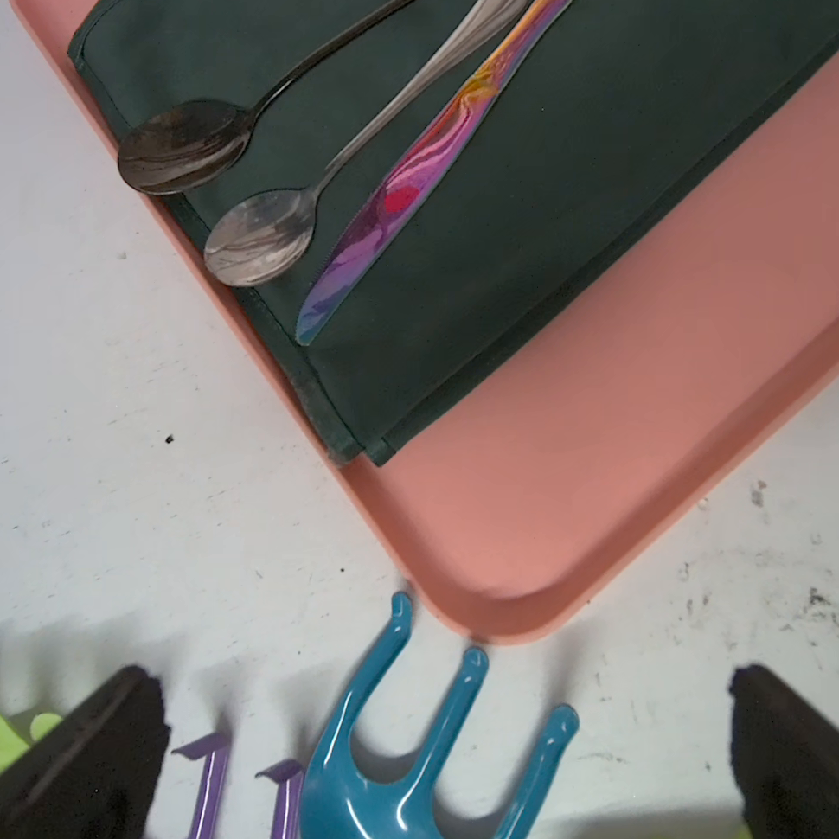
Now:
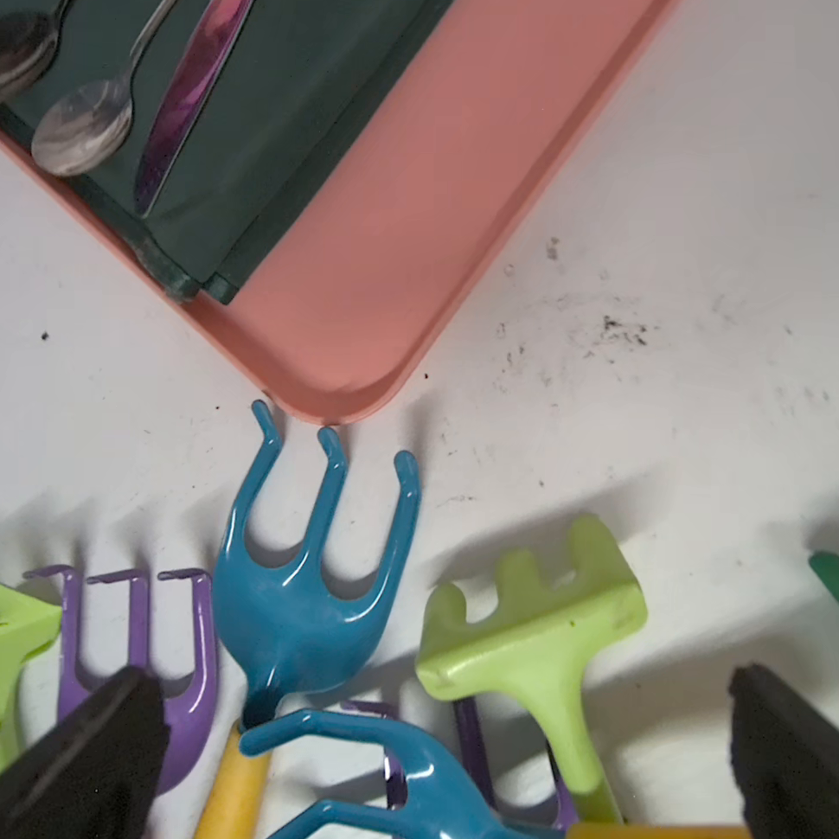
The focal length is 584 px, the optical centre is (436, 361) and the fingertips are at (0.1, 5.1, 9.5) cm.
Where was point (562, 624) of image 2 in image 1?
out of view
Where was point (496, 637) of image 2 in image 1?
out of view
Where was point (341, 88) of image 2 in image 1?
[558, 273]
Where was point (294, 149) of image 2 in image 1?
[496, 327]
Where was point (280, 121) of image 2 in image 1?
[483, 291]
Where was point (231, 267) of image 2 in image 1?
[397, 433]
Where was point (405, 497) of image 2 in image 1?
[544, 742]
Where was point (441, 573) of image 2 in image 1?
out of view
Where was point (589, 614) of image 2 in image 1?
out of view
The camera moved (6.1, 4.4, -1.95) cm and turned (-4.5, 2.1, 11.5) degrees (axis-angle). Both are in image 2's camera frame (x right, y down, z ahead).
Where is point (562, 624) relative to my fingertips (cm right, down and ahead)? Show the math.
Same point in image 1: out of view, so can't triangulate
Depth: about 17.9 cm
Right of the camera: about 3.9 cm
Down from the camera: about 7.5 cm
Offset = (right, down, depth) - fingertips = (3.9, 7.5, 17.9) - (0.1, 5.1, 9.5) = (3.8, 2.4, 8.4) cm
Would closing now pinch that exact spot? no
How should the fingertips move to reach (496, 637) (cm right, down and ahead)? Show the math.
Same point in image 1: out of view, so can't triangulate
Depth: about 18.2 cm
Right of the camera: about 1.9 cm
Down from the camera: about 8.1 cm
Offset = (right, down, depth) - fingertips = (1.9, 8.1, 18.2) - (0.1, 5.1, 9.5) = (1.8, 3.0, 8.7) cm
Would closing now pinch that exact spot? no
